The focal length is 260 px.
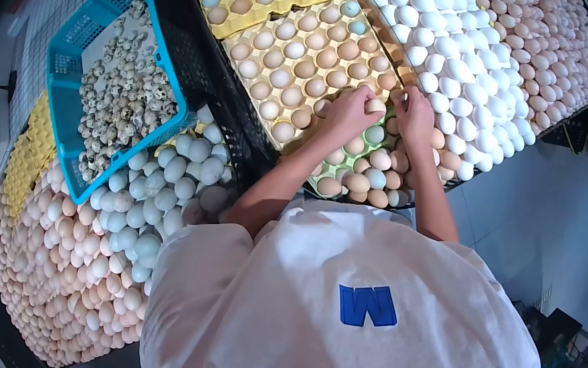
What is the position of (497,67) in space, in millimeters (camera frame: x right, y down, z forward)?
(414, -272, 383)

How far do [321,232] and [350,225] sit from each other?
75 millimetres

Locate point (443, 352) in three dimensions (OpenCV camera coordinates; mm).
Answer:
(118, 137, 150)

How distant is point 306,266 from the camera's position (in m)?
0.252

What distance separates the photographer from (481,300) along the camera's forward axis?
170 mm

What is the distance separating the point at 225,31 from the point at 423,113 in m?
0.412

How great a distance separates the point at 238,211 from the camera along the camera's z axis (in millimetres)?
378

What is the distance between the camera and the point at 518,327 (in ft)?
0.440

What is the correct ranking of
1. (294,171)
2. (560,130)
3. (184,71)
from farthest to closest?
(560,130)
(184,71)
(294,171)

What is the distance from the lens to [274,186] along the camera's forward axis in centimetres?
38.6

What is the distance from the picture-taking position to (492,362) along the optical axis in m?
0.124

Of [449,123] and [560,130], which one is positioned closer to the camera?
[449,123]

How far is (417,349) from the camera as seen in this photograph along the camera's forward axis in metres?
0.159

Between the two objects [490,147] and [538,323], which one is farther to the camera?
[538,323]

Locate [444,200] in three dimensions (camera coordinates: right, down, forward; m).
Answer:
(0.258, 0.024, 0.392)

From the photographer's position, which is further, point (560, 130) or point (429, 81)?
point (560, 130)

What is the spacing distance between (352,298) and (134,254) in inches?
19.57

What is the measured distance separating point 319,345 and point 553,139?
6.886 ft

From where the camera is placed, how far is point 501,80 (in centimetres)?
37.2

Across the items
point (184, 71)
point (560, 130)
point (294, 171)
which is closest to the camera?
point (294, 171)

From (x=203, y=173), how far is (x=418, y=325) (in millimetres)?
435

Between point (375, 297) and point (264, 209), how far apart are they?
0.215m

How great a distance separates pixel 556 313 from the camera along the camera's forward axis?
1266 mm
